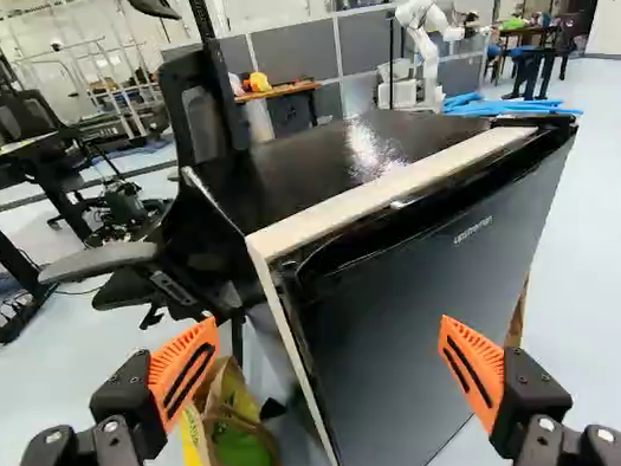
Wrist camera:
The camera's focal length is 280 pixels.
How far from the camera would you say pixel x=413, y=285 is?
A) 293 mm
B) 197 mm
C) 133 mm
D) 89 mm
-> A) 293 mm
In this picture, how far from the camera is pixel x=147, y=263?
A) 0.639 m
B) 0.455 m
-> A) 0.639 m
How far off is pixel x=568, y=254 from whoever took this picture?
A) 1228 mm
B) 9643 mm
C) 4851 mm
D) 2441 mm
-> A) 1228 mm
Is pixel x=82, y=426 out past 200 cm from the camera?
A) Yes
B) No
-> B) No
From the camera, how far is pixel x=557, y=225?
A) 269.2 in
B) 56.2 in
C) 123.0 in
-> B) 56.2 in
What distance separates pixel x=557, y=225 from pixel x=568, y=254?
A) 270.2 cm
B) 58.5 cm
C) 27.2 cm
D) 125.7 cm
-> C) 27.2 cm
